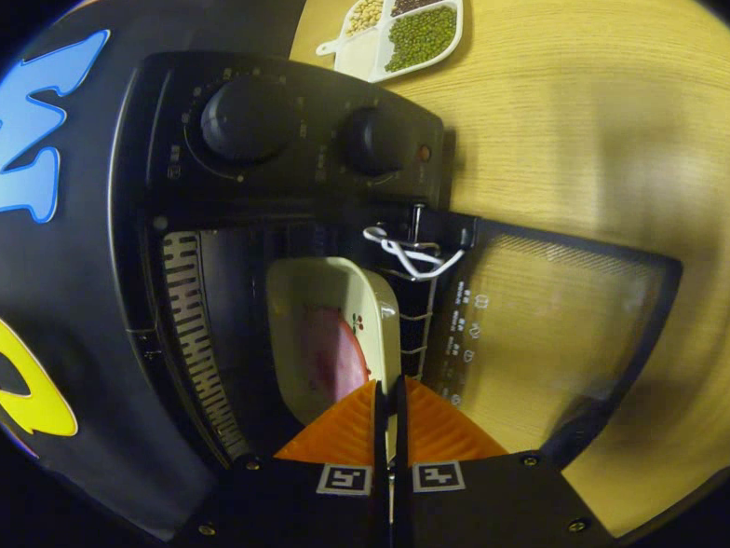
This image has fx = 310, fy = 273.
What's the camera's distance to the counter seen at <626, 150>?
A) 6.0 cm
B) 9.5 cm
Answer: B
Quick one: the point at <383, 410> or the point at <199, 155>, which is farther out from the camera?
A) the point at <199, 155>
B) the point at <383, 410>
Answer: B
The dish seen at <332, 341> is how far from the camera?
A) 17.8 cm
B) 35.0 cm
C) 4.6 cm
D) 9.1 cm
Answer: A
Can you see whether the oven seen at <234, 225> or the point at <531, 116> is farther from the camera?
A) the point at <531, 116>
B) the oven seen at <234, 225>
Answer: A
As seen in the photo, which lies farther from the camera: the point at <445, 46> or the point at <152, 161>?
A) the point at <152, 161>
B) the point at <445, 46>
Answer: B
